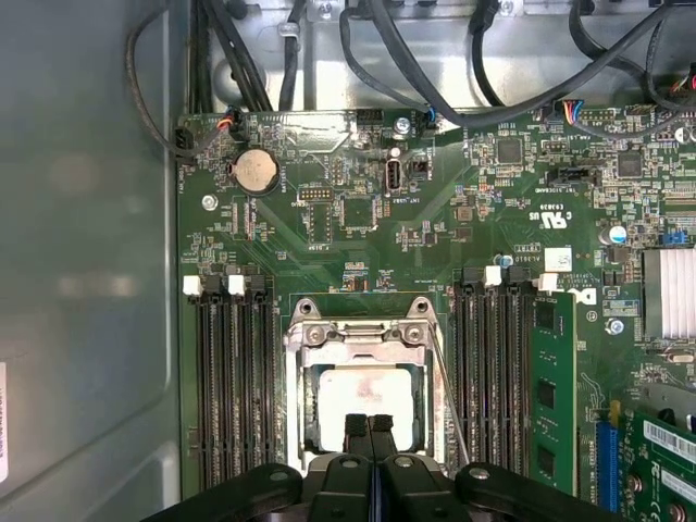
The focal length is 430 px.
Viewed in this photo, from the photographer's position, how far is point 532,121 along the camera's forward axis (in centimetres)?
20.8

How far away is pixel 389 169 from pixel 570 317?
3.90 inches

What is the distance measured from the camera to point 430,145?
8.21 inches

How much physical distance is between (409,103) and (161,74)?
0.117 metres

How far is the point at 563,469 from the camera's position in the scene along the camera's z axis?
178 mm

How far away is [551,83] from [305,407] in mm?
205

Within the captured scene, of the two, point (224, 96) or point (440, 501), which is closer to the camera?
point (440, 501)

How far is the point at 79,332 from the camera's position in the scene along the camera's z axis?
139mm

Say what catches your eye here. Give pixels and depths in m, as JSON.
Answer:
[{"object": "metal cover", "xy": [359, 342], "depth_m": 0.202}, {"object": "chip", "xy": [364, 397], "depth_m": 0.199}, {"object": "green circuit board", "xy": [359, 218], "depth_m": 0.209}]

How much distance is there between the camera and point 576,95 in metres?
0.217

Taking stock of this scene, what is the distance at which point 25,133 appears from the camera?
114mm

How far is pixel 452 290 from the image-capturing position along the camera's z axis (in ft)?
0.679

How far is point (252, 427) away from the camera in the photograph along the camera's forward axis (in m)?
0.207

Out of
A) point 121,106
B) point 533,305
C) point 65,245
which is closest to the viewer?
point 65,245

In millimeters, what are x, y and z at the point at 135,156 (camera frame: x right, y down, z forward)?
(-86, -45, 176)

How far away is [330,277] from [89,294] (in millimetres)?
102

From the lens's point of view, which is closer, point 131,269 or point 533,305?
point 131,269

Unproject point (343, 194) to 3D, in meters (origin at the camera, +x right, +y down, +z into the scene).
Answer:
(-0.001, -0.035, 0.209)
